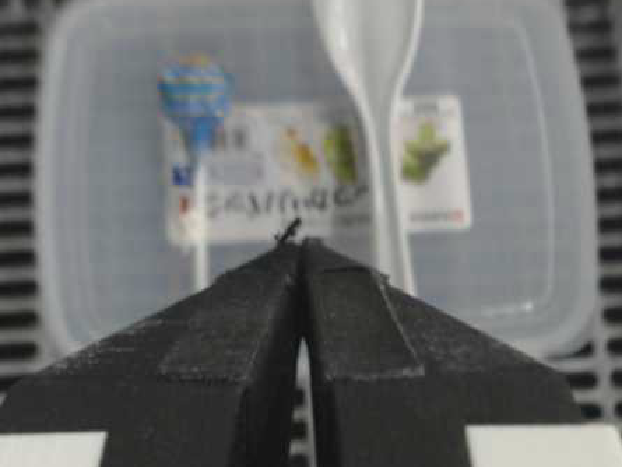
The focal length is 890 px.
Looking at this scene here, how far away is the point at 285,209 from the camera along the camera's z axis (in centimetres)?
34.0

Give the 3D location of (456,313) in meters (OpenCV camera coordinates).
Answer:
(0.055, 0.030, 0.334)

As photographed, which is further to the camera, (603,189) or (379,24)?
(603,189)

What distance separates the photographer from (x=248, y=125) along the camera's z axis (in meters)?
0.348

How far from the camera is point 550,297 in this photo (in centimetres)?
33.6

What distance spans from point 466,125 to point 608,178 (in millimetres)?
109

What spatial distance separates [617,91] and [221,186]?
0.696 ft

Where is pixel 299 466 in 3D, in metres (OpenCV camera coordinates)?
(-0.004, 0.090, 0.347)

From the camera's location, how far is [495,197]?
0.344 meters

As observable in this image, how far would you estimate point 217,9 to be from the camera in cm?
36.1

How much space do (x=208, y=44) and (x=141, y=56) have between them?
27 millimetres

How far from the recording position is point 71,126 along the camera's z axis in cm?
34.5

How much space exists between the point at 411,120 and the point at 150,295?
0.121m

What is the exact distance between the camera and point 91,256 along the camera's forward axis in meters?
0.335

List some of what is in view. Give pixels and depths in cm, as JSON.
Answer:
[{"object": "lidded container", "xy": [306, 160], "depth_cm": 34.5}]

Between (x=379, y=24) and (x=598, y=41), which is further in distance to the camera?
(x=598, y=41)

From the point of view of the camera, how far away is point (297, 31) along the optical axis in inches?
14.12
